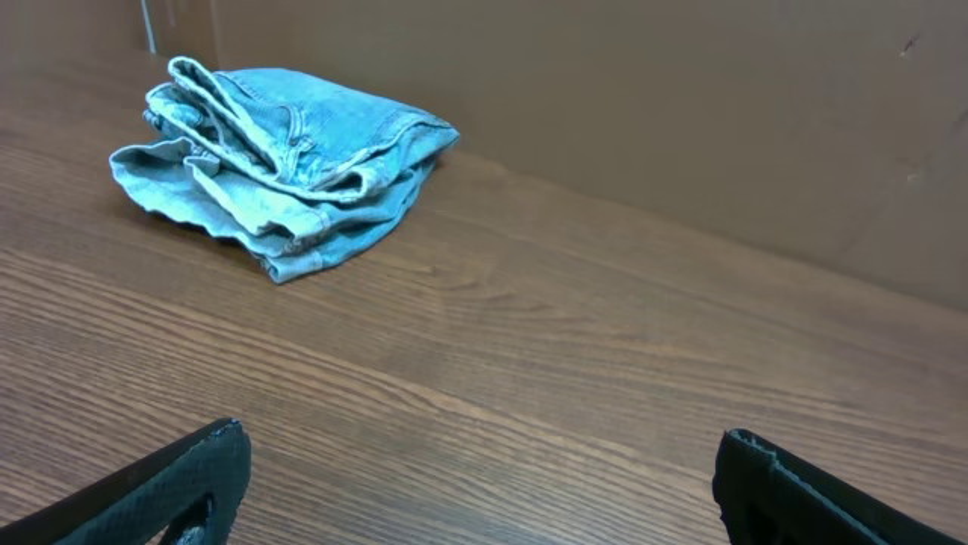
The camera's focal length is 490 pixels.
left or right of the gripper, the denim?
left
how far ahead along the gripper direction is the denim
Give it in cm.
29.7 cm
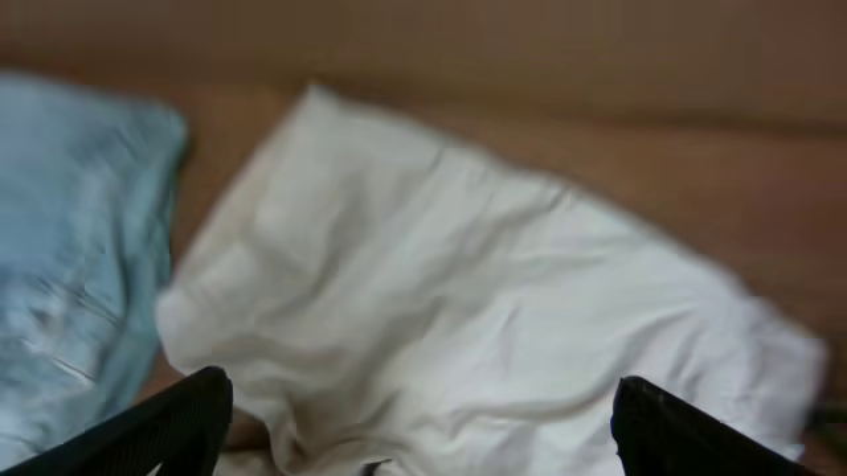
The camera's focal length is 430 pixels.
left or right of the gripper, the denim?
left
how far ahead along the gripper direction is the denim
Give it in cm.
22.3 cm
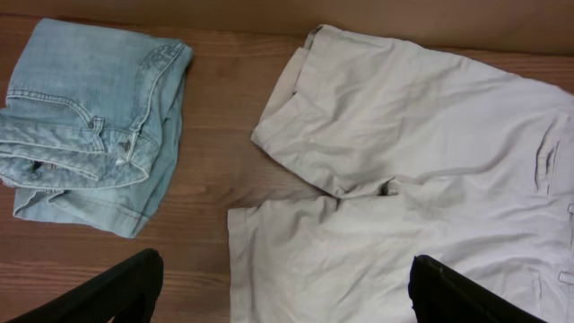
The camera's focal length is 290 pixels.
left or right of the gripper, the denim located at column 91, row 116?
left
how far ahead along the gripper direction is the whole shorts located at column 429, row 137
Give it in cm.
36.3 cm
